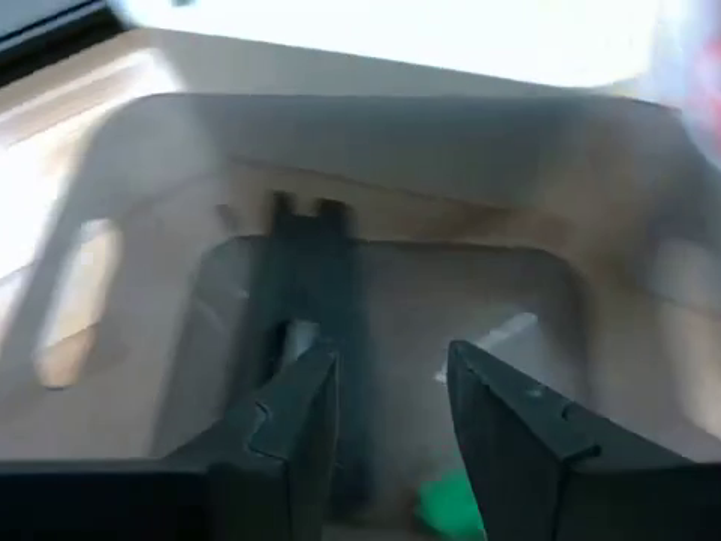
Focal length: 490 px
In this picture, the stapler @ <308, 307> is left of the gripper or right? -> left
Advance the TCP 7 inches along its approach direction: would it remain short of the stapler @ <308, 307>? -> no
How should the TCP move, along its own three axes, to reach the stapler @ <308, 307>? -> left by 1.1 inches, down by 1.2 inches, forward by 3.9 inches
